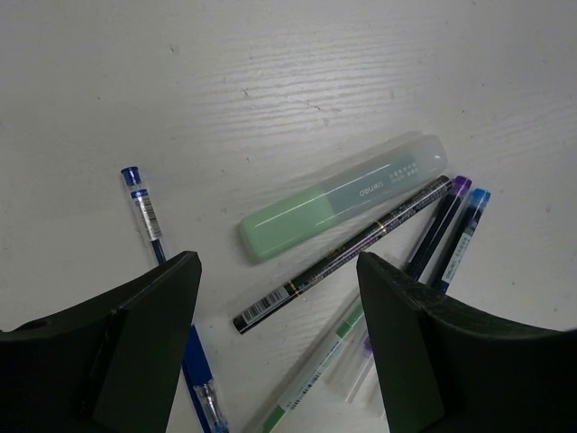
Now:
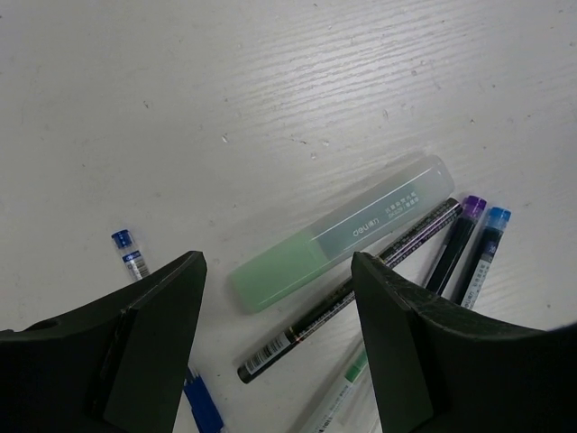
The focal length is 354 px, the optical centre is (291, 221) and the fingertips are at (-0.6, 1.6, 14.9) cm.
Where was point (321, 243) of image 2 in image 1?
[330, 199]
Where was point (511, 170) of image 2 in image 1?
[493, 158]
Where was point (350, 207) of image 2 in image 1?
[356, 171]
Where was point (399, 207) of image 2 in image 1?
[401, 175]
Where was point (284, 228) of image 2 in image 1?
[293, 185]
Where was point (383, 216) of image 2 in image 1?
[387, 181]
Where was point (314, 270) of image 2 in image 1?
[322, 222]
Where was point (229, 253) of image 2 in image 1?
[238, 204]
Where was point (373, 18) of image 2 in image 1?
[388, 10]
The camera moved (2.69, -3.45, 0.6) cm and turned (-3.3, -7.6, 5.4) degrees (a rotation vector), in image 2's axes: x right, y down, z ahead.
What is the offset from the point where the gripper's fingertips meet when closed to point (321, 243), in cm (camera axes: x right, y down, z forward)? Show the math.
In image 1: (330, 199)
Lens distortion: small
With the camera's turn undone = (330, 199) rotated by (3.3, 7.6, -5.4) degrees = (376, 172)
Disparity in y = 172 - 243 = -71 px
Pixels from centre = 172 - 221 = -49 px
Depth = (focal length * move down - pixels from centre * move ahead) / disparity = (354 * (-3.45) - (-49) * 0.6) / (-71) = (-1221.3 - (-29.4)) / (-71) = -1191.9 / (-71) = 16.8 cm
Right of the camera = (x - centre x) * depth / focal length = (321 - 291) * 16.8 / 354 = 1.4 cm
Down from the camera = (y - centre y) * depth / focal length = (243 - 221) * 16.8 / 354 = 1.0 cm
From the fingertips = (right, down, depth) - fingertips = (1.4, 1.0, 16.8) - (-0.6, 1.6, 14.9) = (2.0, -0.6, 1.9) cm
Between the fingers? no
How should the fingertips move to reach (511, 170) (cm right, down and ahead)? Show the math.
In image 1: (493, 158)
Lens distortion: small
With the camera's turn undone = (493, 158) rotated by (3.3, 7.6, -5.4) degrees = (555, 107)
Disparity in y = 107 - 170 = -63 px
Pixels from centre = 107 - 221 = -114 px
Depth = (focal length * move down - pixels from centre * move ahead) / disparity = (354 * (-3.45) - (-114) * 0.6) / (-63) = (-1221.3 - (-68.4)) / (-63) = -1152.9 / (-63) = 18.3 cm
Right of the camera ≈ 11.6 cm
Down from the camera ≈ -2.7 cm
From the fingertips = (right, down, depth) - fingertips = (11.6, -2.7, 18.3) - (-0.6, 1.6, 14.9) = (12.2, -4.3, 3.4) cm
Between the fingers? no
